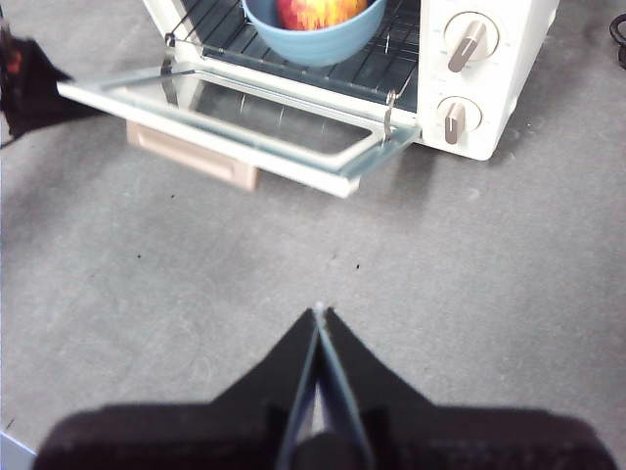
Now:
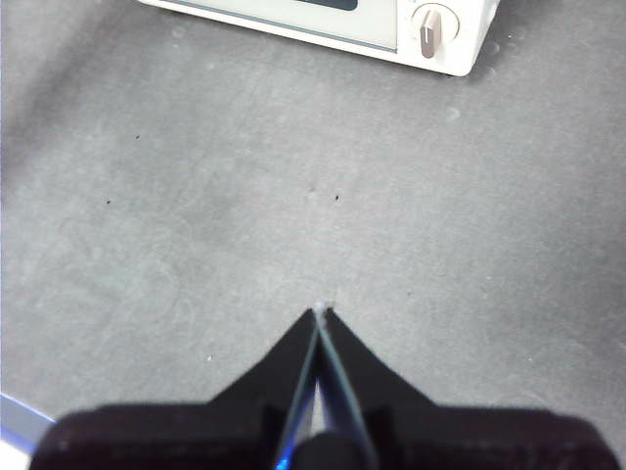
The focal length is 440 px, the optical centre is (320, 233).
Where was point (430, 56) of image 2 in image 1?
[454, 142]
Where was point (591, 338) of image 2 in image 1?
[608, 428]
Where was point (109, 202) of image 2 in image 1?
[139, 256]
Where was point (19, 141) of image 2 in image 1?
[60, 192]
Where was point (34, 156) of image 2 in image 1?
[74, 207]
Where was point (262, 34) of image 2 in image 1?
[296, 109]
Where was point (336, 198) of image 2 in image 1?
[357, 267]
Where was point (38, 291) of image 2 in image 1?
[62, 339]
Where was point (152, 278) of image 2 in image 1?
[173, 334]
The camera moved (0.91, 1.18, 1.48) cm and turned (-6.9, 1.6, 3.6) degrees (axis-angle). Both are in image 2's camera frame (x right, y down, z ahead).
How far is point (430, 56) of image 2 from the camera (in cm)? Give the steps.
In image 1: (454, 142)
Lens distortion: small
Corrected for the turn = (454, 142) rotated by (6.9, -1.6, -3.6) degrees = (437, 78)
Shift in y = 78 - 56 = 22 px
Pixels from centre = 78 - 233 = -155 px
Depth = (focal length × move down - pixels from centre × move ahead) / shift = (440 × 1.18 - (-155) × 1.48) / 22 = (519.2 - (-229.4)) / 22 = 748.6 / 22 = 34.0 cm
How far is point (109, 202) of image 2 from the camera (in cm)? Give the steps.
In image 1: (139, 256)
Lens distortion: small
Corrected for the turn = (139, 256) rotated by (6.9, -1.6, -3.6) degrees = (125, 215)
Shift in x = 125 - 109 = 16 px
Pixels from centre = 125 - 320 = -195 px
Depth = (focal length × move right - pixels from centre × move ahead) / shift = (440 × 0.91 - (-195) × 1.48) / 16 = (400.4 - (-288.6)) / 16 = 689 / 16 = 43.1 cm
